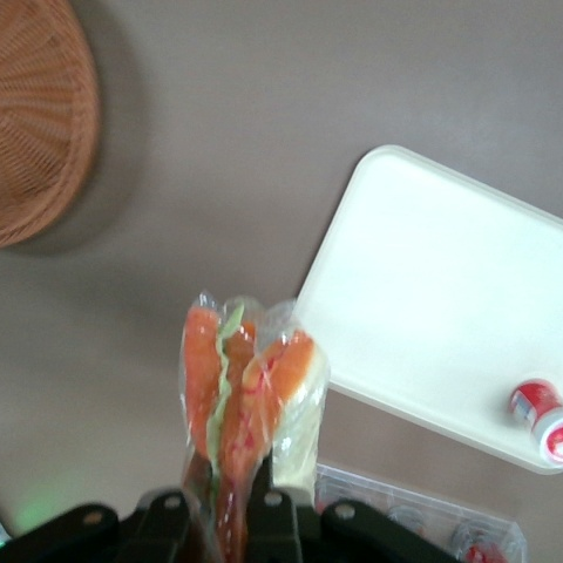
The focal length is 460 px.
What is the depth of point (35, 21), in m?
0.429
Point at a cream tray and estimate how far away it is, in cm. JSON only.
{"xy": [467, 305], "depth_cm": 49.6}
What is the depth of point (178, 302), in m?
0.520
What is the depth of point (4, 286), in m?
0.530
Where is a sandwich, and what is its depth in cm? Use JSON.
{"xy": [251, 388], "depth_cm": 16.7}
